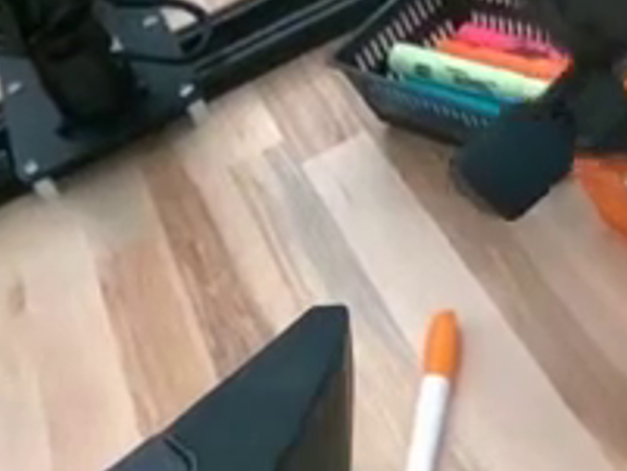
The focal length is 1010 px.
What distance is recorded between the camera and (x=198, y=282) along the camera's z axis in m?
0.554

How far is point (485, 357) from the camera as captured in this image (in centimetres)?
45.4

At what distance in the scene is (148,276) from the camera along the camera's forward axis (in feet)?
1.875

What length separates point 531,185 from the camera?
358mm

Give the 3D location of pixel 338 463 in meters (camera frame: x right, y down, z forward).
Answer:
(0.003, 0.021, 0.095)

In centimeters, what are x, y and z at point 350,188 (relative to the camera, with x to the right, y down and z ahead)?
(2.2, -2.7, 56.5)

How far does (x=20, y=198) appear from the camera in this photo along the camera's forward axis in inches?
26.27

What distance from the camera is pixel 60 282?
59.3 cm

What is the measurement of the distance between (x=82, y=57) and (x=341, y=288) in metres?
0.237

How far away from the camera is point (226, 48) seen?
0.678 metres

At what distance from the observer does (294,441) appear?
0.251ft

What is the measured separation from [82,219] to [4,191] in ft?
0.233

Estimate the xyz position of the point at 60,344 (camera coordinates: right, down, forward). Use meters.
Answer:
(-0.133, 0.057, 0.557)

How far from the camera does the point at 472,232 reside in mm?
510
